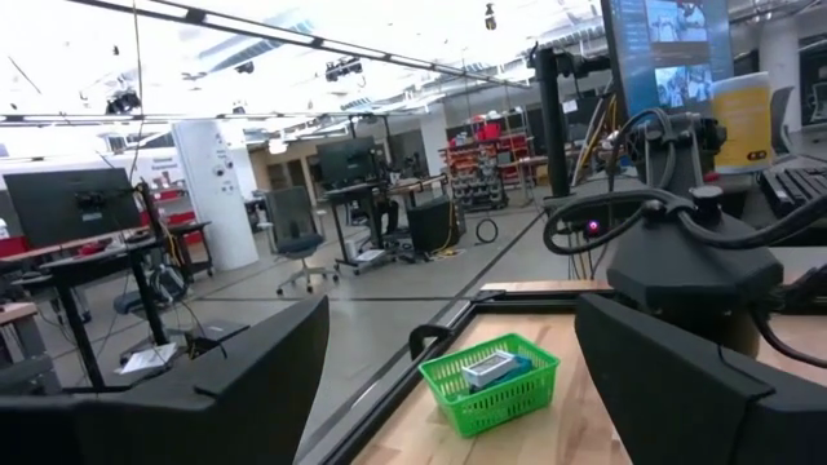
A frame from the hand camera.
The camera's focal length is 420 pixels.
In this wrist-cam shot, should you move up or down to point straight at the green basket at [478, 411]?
down

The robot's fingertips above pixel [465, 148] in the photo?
no

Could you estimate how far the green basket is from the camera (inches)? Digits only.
19.1

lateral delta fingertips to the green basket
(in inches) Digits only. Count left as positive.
-2.4

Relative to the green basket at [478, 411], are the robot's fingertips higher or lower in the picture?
higher

